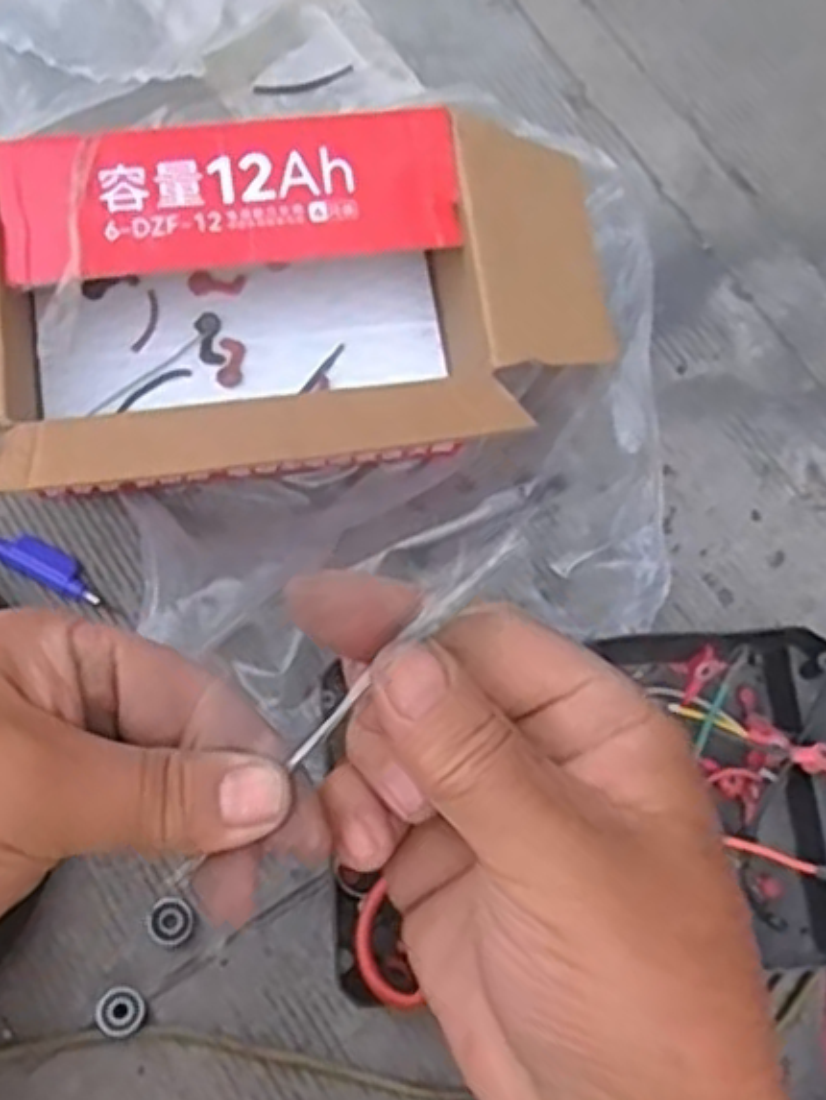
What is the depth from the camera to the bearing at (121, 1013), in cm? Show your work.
Opposite edges: (94, 1013), (149, 1013)
Physical span across the view ≈ 3.6 cm
Apparent span = 149 - 94 = 55 px
Focal length ≈ 1120 px
Depth = focal length · physical span / apparent span = 1120 · 3.6 / 55 = 73.3 cm
